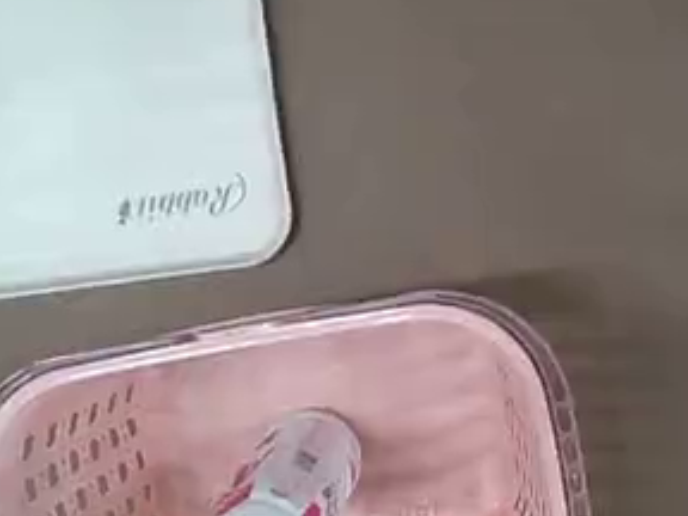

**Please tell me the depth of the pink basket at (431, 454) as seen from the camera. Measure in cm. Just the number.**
60.7

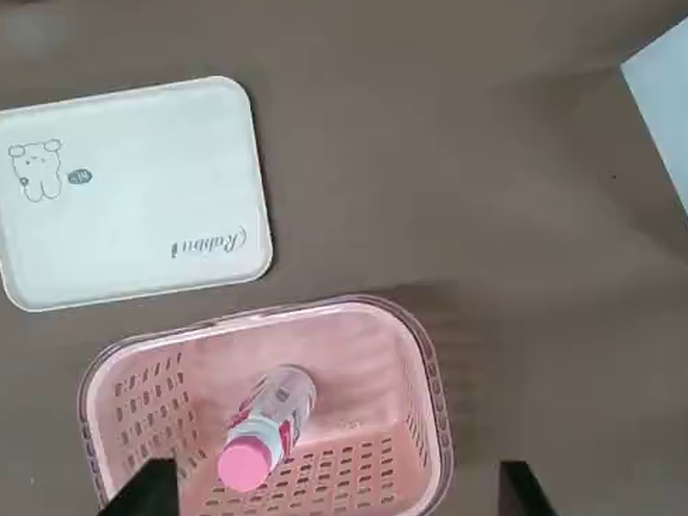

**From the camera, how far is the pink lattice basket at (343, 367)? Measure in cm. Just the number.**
60.6

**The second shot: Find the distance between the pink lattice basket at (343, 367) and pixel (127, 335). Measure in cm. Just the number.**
24.7

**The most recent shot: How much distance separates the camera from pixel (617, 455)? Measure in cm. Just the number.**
59.0

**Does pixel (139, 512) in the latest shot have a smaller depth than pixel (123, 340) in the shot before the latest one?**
Yes

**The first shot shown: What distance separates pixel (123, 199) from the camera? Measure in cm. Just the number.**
62.3

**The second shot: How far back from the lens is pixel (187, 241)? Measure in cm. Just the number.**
61.2

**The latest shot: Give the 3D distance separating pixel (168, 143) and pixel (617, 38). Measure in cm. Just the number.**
49.3

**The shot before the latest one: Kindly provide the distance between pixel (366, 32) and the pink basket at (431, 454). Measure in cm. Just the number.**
27.8

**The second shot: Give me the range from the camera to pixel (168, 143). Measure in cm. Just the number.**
61.0

